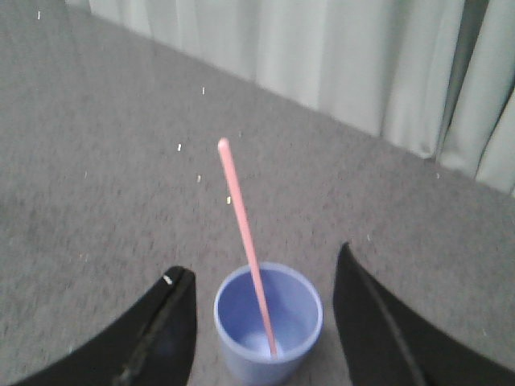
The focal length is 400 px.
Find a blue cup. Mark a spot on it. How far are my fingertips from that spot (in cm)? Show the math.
Where the fingertips would meet: at (265, 292), depth: about 11.7 cm
Blue cup: at (294, 301), depth: about 31.8 cm
Forward = object depth - fingertip depth = 31.8 - 11.7 = 20.1 cm
Right of the fingertips: about 2.8 cm
Down from the fingertips: about 6.3 cm
Straight-line distance = sqrt(forward^2 + right^2 + down^2) = sqrt(20.1^2 + 2.8^2 + 6.3^2) = 21.2 cm
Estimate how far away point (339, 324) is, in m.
0.11
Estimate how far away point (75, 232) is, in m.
0.45
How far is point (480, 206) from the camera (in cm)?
53.2
